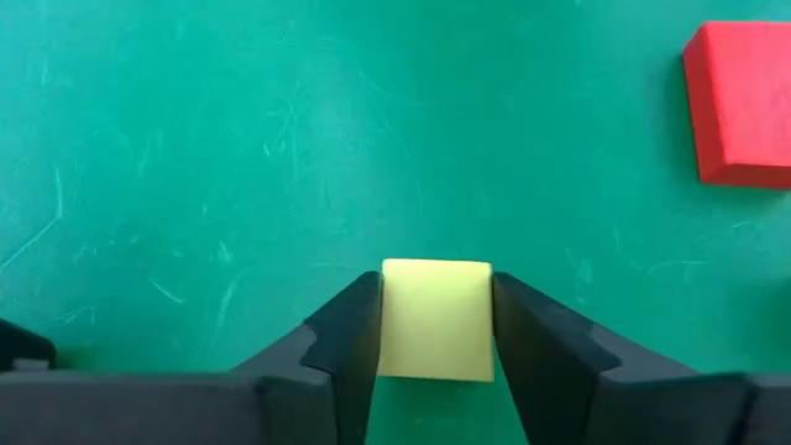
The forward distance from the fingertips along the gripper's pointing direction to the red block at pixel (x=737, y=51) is 0.065 m.
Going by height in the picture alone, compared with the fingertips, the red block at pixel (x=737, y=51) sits higher.
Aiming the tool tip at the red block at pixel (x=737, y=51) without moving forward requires 0.115 m right and 0.066 m up.
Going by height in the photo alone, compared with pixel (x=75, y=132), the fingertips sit lower.
